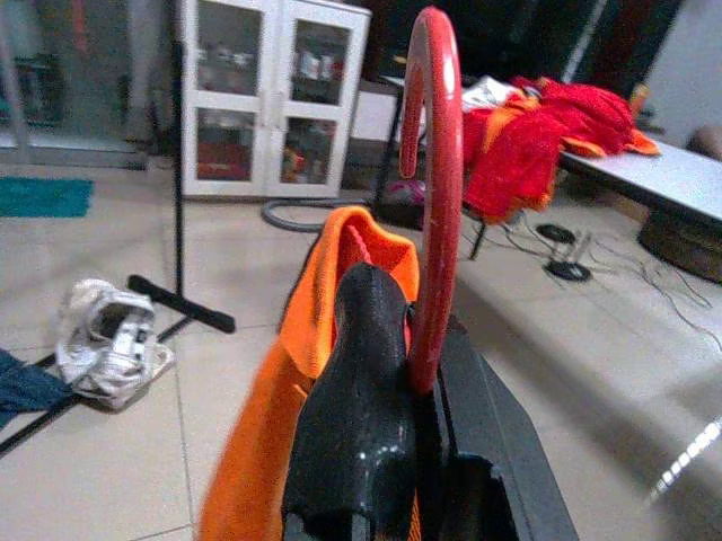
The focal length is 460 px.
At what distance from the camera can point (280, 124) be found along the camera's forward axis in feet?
5.37

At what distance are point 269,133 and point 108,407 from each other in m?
1.07

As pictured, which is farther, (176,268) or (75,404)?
(176,268)

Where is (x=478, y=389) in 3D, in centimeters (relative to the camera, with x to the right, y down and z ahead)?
(1.6, 1.7, 6.5)

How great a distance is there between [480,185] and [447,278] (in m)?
0.94

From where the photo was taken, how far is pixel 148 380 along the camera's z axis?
94.9cm

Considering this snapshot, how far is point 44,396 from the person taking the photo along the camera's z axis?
2.906 feet

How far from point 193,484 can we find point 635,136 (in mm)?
1179

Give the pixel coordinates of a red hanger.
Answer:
[434, 192]

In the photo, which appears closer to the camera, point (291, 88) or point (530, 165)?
point (530, 165)

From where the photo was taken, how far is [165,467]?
2.786 ft

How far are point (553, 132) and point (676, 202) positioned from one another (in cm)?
25.7

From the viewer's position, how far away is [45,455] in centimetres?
82.6

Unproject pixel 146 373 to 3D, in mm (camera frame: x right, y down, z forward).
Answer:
(-456, 212, 944)

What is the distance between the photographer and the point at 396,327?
74 millimetres

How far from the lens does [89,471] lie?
0.82 metres

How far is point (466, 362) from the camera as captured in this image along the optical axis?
70 mm

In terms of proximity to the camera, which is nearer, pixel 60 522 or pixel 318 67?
pixel 60 522
